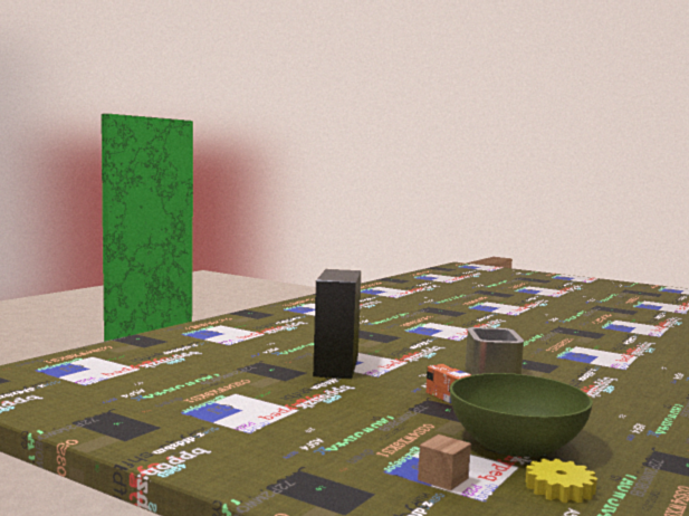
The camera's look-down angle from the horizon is 8°.
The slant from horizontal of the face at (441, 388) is 90°.
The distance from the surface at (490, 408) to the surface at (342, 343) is 21 centimetres.
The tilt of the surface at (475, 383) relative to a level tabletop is 81°.
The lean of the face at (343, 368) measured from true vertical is 0°.
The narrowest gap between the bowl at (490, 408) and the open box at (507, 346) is 12 centimetres.
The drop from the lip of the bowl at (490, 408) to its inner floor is 4 centimetres.
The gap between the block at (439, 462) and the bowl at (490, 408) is 4 centimetres.
